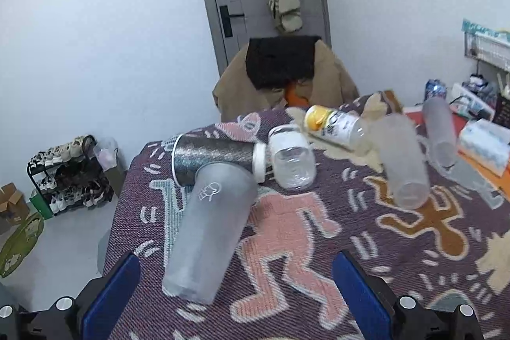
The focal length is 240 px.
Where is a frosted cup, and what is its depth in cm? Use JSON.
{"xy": [223, 196], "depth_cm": 27.9}
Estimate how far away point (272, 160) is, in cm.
34.3
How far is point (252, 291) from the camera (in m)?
0.24
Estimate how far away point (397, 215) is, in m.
0.28
